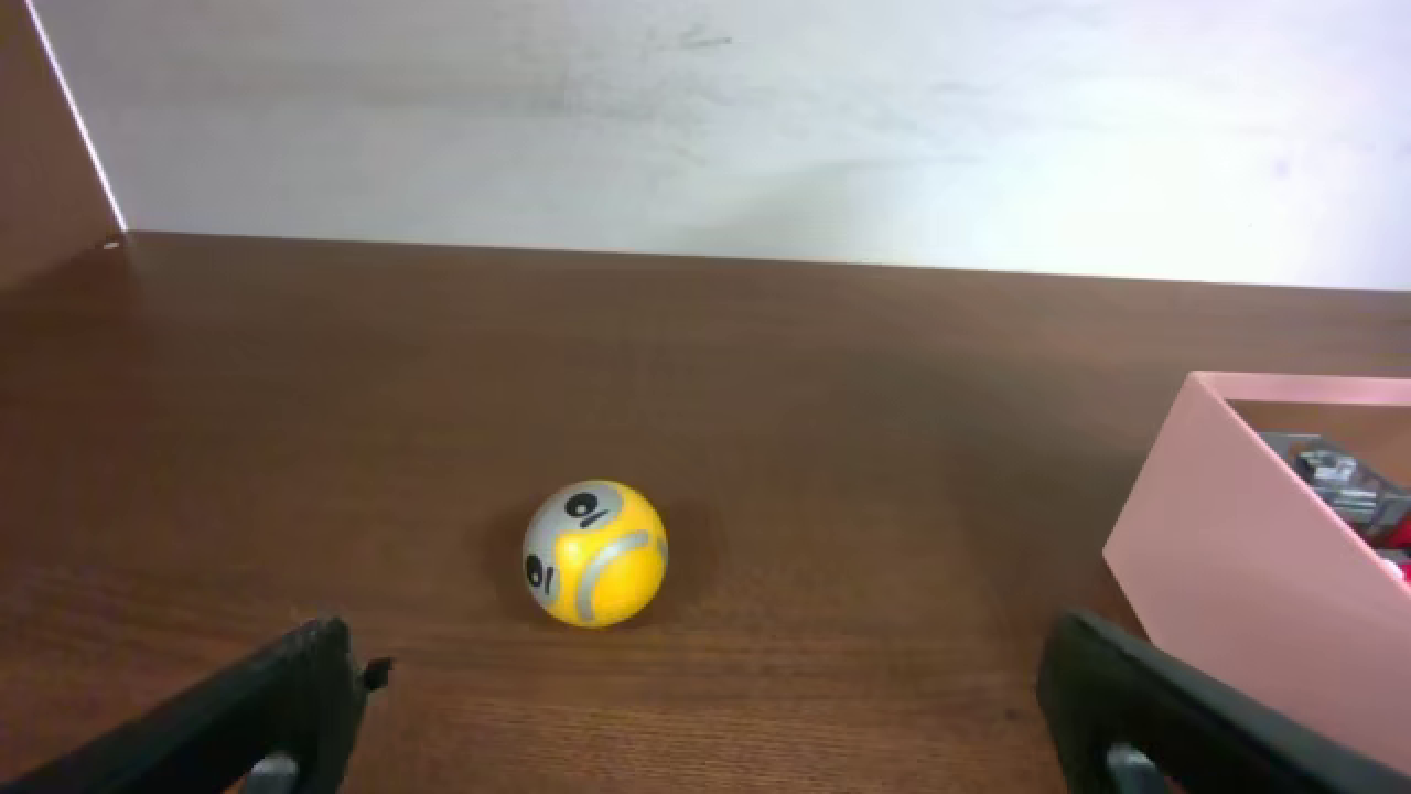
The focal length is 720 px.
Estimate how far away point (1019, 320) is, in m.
0.537
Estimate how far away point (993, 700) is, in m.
0.275
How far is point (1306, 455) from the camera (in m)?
0.261
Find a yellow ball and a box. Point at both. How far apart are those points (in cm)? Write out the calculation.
Yellow ball: pixel (596, 539), depth ≈ 27.4 cm
Box: pixel (1266, 596), depth ≈ 20.8 cm
Offset across the image ≈ 20.7 cm
Depth offset = 27.4 - 20.8 = 6.6 cm
Straight-line distance = √(offset across the image² + depth offset²) = √(20.7² + 6.6²) = 21.7 cm
